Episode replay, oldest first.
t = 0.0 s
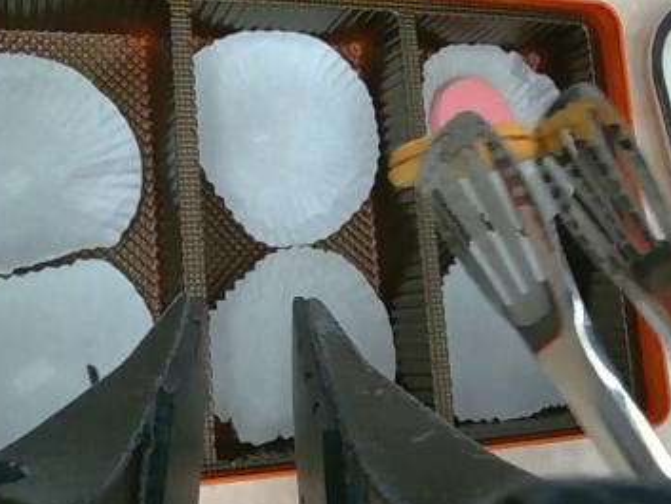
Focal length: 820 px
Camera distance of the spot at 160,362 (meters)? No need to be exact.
approx. 0.11 meters
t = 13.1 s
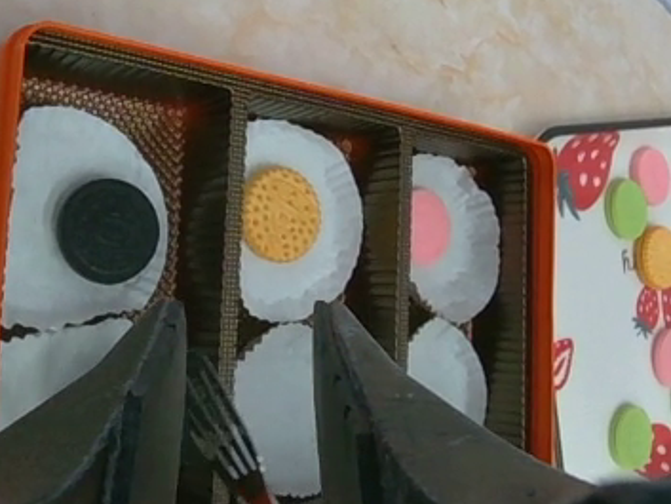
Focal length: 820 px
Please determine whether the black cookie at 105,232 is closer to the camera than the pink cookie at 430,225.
yes
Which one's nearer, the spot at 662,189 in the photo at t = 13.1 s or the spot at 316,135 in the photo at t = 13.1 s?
the spot at 316,135 in the photo at t = 13.1 s
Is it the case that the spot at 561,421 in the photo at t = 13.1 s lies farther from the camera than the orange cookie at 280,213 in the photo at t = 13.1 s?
yes
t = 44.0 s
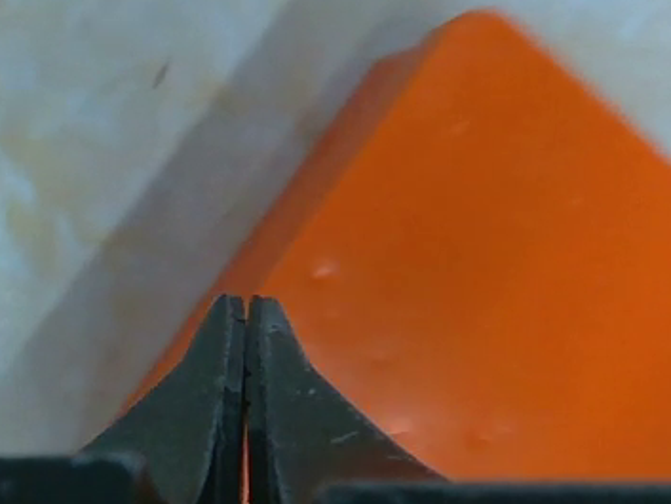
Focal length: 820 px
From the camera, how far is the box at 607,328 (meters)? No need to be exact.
approx. 0.24 meters
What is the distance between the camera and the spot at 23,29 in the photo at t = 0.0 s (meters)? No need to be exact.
approx. 0.34 meters
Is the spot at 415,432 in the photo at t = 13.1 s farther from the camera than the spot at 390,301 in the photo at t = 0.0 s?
no
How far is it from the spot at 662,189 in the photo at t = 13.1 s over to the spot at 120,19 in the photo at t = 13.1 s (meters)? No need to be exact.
approx. 0.46 meters
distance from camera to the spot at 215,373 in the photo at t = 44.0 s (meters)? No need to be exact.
approx. 0.10 meters
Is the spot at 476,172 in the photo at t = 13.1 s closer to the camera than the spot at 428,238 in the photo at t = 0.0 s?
no
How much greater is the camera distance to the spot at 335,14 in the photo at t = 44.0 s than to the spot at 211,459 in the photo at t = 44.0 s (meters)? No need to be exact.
approx. 0.20 meters
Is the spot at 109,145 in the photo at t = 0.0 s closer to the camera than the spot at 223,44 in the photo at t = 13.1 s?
yes
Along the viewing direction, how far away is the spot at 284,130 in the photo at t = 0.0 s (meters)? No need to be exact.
approx. 0.38 meters
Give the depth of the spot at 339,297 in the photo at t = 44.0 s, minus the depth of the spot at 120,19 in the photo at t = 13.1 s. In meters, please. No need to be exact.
-0.15 meters
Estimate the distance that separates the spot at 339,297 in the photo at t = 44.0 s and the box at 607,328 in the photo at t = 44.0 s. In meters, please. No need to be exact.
approx. 0.08 meters
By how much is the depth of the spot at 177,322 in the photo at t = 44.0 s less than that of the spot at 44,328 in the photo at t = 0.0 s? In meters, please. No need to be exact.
0.06 meters
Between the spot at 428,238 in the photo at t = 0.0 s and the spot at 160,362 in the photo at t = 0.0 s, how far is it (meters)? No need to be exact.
approx. 0.26 meters
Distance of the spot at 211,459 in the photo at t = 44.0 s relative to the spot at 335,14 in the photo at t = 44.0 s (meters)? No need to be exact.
approx. 0.22 meters
